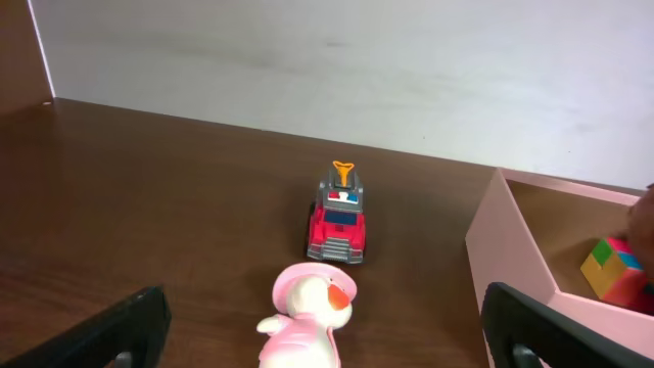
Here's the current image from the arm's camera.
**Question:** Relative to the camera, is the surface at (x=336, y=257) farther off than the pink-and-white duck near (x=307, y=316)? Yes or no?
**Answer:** Yes

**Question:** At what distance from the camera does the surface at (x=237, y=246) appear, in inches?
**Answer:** 13.6 in

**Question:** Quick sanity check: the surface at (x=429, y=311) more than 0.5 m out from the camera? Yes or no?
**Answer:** No

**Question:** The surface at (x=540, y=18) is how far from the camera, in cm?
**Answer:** 49.7 cm

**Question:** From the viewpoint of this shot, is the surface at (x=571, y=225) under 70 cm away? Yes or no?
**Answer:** Yes

